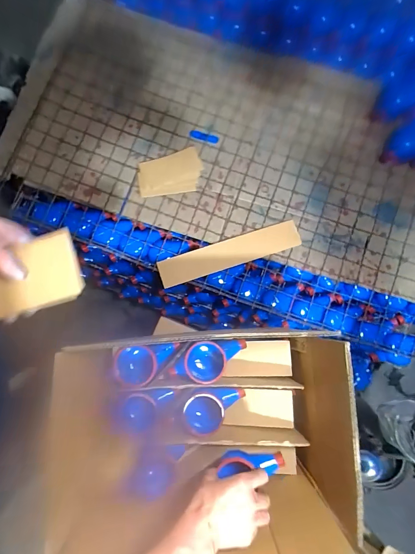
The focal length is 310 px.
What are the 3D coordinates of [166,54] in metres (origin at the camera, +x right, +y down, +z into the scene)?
(-0.113, -0.605, 0.833)

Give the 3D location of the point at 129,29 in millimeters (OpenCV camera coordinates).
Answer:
(-208, -657, 812)

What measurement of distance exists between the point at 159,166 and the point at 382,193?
0.586 m

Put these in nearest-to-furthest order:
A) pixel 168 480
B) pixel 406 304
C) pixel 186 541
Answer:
pixel 186 541
pixel 168 480
pixel 406 304

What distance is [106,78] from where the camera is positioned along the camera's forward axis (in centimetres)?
88.9

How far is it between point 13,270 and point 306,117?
801mm

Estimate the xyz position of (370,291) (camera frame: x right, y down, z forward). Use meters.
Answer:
(0.415, 0.038, 0.779)

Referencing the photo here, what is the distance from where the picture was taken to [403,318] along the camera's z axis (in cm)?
78.0

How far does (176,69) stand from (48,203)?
1.670 feet

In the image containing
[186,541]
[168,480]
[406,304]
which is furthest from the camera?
[406,304]

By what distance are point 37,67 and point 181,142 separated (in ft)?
1.594

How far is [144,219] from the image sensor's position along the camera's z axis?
0.821 meters

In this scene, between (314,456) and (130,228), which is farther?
(130,228)

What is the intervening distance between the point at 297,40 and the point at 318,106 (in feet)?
0.683

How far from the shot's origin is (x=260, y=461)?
21.23 inches

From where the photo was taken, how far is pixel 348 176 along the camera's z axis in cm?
79.4

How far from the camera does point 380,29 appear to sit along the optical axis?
0.783 meters

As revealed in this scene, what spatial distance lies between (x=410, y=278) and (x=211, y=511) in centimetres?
68.7

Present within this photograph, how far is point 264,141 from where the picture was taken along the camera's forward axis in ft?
2.670

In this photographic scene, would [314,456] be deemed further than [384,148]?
No

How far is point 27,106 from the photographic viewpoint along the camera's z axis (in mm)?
809

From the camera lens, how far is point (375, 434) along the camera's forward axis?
70.9 centimetres
